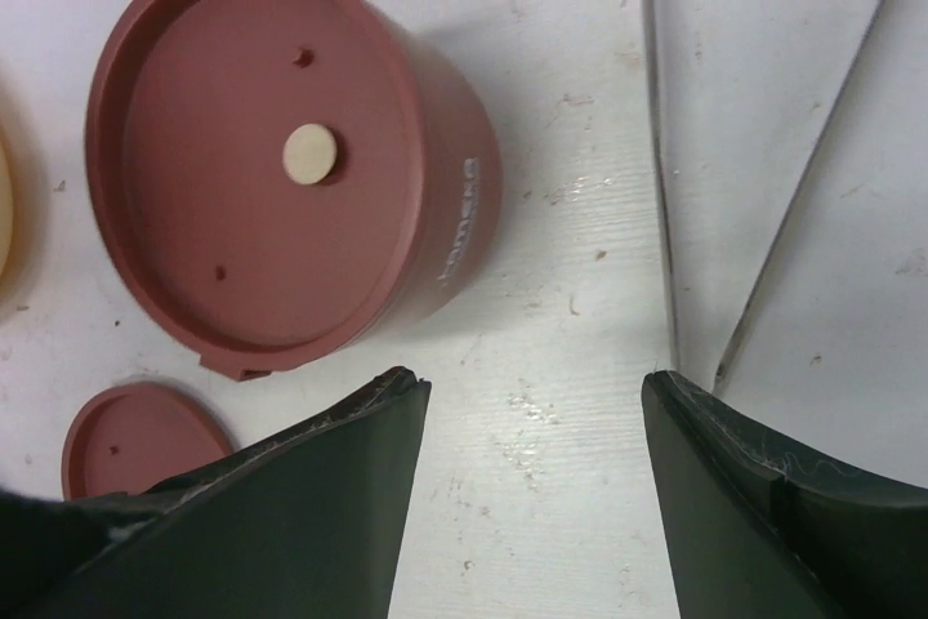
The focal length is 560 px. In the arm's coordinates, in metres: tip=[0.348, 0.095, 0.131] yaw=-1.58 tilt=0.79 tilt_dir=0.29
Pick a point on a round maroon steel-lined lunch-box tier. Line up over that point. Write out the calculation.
Round maroon steel-lined lunch-box tier: pixel (294, 157)
Spot straight below the gripper: (608, 315)
Gap right in the image ≈ -0.097 m
Gap up in the image ≈ 0.064 m
Image right, in the arm's axes = (cos(yaw), sin(yaw)) = (cos(-1.58), sin(-1.58)) = (-0.009, -1.000)
Image up, in the arm's axes = (-sin(yaw), cos(yaw)) = (1.000, -0.009)
Move = gap right × image right + gap up × image up = -0.097 × (-0.009, -1.000) + 0.064 × (1.000, -0.009) = (0.065, 0.096) m
New position = tip + move = (0.348, 0.095) + (0.065, 0.096) = (0.413, 0.191) m
Distance to move = √(0.065² + 0.096²) = 0.116 m
Lined up before moving (within 0.02 m)? 0.116 ≥ 0.02, so no
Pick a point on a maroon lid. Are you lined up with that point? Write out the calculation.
Maroon lid: pixel (146, 435)
Spot straight below the gripper: (608, 315)
Gap right in the image ≈ -0.297 m
Gap up in the image ≈ -0.091 m
Image right, in the arm's axes = (cos(yaw), sin(yaw)) = (cos(-1.58), sin(-1.58)) = (-0.009, -1.000)
Image up, in the arm's axes = (-sin(yaw), cos(yaw)) = (1.000, -0.009)
Move = gap right × image right + gap up × image up = -0.297 × (-0.009, -1.000) + (-0.091) × (1.000, -0.009) = (-0.088, 0.298) m
New position = tip + move = (0.348, 0.095) + (-0.088, 0.298) = (0.260, 0.393) m
Distance to move = √((-0.088)² + 0.298²) = 0.311 m
Lined up (within 0.02 m)? 0.311 ≥ 0.02, so no
